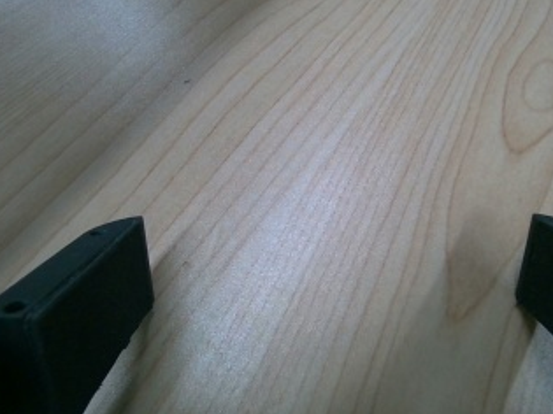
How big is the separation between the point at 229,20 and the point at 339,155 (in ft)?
0.250

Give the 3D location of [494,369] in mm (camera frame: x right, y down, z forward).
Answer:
(60, 45, 102)

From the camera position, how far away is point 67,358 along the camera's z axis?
62mm

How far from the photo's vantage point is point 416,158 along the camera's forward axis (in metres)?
0.131

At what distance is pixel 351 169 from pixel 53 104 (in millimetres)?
110

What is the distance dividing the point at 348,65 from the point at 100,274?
4.75 inches

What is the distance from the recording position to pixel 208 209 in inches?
4.91

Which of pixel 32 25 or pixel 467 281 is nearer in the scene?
pixel 467 281

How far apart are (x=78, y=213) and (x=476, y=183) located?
13.1 cm

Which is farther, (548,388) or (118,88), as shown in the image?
(118,88)

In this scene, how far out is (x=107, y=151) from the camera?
132 millimetres

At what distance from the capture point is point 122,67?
148mm

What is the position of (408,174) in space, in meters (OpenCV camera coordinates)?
(0.045, -0.011, 0.128)

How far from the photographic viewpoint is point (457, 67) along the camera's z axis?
0.146 m

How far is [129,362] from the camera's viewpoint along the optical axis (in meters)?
0.091

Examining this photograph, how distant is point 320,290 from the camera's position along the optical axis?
113 millimetres

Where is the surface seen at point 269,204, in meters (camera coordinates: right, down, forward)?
(-0.002, -0.001, 0.125)

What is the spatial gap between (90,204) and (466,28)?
0.159 meters

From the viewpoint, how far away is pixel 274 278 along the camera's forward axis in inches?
4.52

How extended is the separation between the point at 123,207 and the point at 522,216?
130 mm
